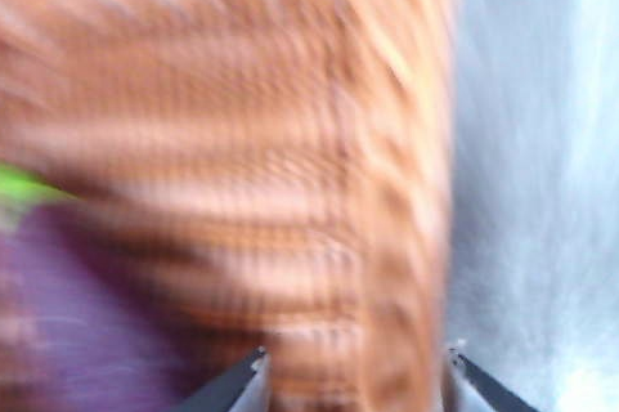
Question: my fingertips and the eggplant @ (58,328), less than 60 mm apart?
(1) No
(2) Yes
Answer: (1)

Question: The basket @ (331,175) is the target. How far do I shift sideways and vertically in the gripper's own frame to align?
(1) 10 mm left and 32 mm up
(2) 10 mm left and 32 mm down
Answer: (1)

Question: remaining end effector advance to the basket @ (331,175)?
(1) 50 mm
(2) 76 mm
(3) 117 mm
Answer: (1)

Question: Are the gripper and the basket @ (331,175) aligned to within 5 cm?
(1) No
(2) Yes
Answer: (2)

